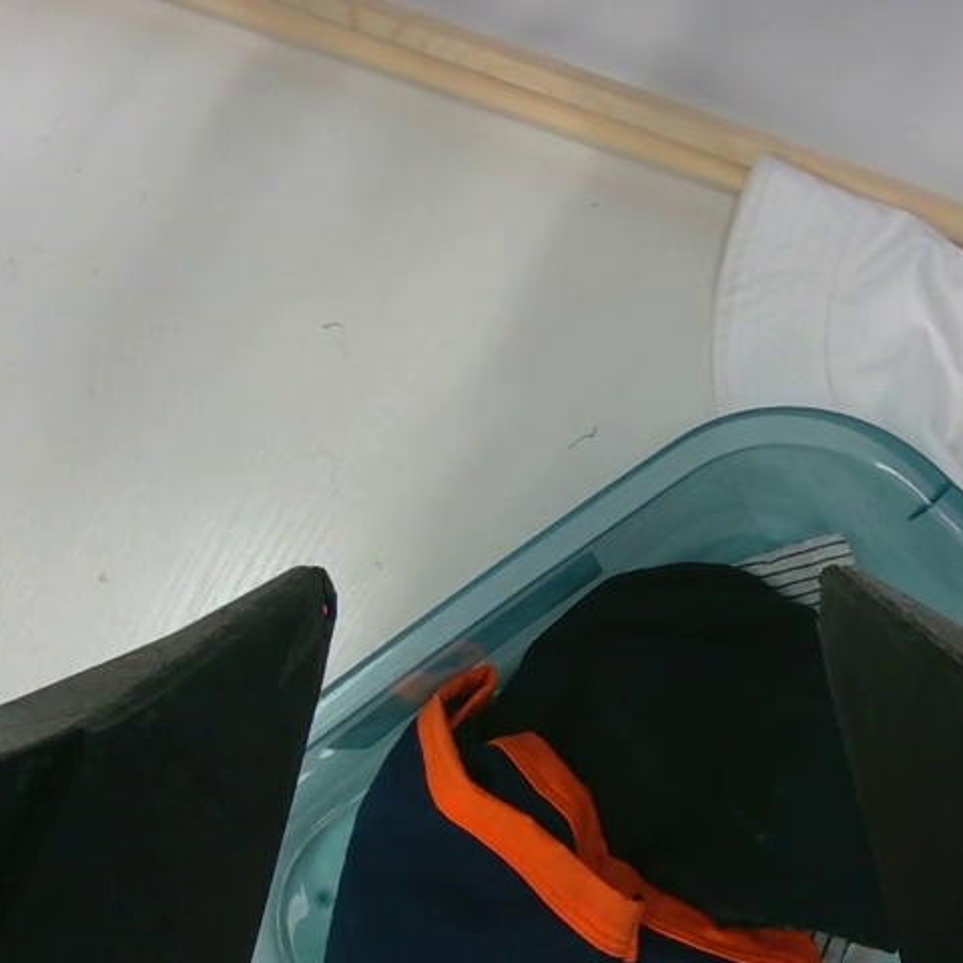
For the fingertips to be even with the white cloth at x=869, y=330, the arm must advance 8.9 inches.
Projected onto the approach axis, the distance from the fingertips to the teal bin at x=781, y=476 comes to 5.5 inches.
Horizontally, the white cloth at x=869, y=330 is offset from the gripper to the right.
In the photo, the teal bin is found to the right of the gripper.
